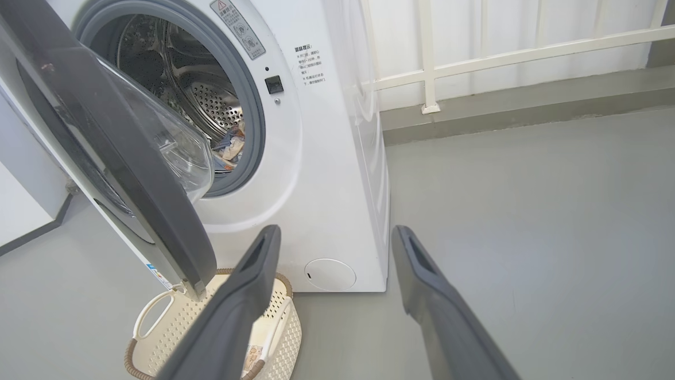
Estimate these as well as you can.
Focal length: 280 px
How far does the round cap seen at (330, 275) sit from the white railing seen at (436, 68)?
About 86.6 centimeters

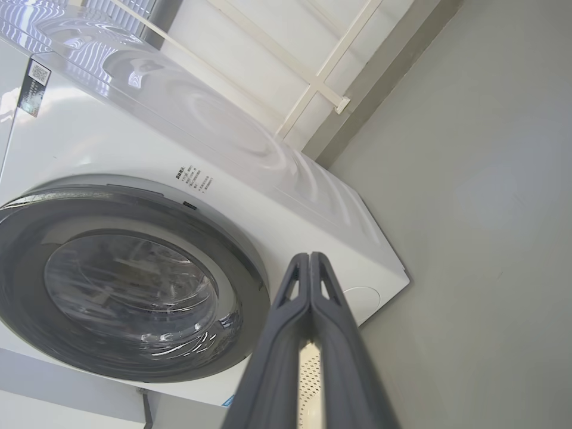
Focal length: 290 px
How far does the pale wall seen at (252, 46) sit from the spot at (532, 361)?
About 110.1 centimeters

